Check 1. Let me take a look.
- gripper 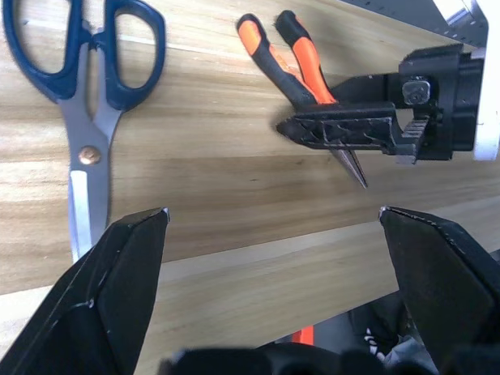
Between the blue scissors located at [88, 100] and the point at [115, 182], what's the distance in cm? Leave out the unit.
4.3
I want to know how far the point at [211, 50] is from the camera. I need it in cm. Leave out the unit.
21.5
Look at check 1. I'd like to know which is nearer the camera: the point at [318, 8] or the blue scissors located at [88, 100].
blue scissors located at [88, 100]
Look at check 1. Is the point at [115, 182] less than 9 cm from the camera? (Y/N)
N
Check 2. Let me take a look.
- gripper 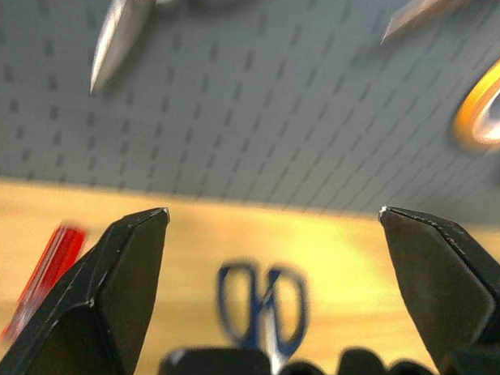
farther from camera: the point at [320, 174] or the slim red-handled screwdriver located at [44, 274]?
point at [320, 174]
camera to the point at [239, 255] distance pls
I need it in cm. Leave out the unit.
31.2
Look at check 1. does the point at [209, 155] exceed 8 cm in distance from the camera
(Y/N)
Y
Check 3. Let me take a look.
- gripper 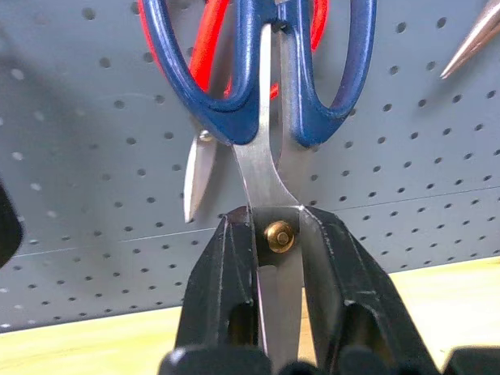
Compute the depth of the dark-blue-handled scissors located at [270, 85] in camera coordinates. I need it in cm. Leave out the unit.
9.6
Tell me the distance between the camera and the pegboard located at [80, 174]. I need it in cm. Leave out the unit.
21.9
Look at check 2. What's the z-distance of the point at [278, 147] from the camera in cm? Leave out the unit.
28.4
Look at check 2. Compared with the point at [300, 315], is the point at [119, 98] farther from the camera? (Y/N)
N
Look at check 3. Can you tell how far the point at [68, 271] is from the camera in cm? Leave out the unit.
27.6
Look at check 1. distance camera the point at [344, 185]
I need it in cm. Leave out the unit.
25.1
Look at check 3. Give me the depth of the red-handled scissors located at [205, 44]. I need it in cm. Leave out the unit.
15.6
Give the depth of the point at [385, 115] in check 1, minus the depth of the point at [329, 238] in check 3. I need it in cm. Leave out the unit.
8.4
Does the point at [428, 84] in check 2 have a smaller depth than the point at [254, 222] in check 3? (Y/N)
N
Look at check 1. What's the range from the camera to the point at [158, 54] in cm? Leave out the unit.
18.5
